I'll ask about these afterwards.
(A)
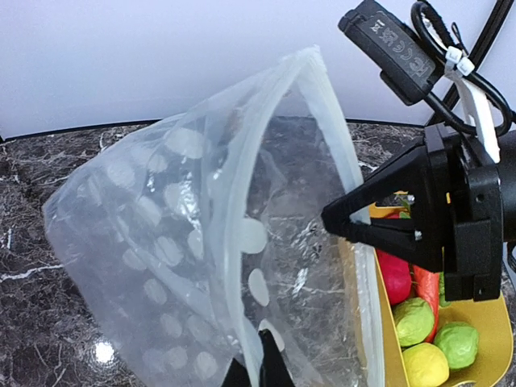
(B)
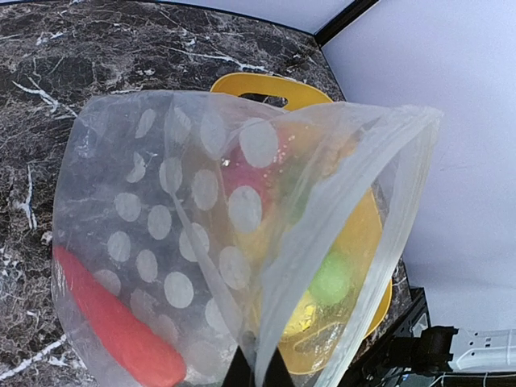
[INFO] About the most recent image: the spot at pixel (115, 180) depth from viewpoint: 24.6 centimetres
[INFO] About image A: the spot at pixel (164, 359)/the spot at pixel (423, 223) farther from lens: the spot at pixel (164, 359)
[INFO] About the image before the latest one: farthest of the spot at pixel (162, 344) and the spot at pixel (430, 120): the spot at pixel (430, 120)
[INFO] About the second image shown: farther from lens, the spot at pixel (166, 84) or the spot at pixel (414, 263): the spot at pixel (414, 263)
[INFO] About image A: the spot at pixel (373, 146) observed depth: 57.6 centimetres
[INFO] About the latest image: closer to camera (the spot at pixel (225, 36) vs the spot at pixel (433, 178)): the spot at pixel (225, 36)
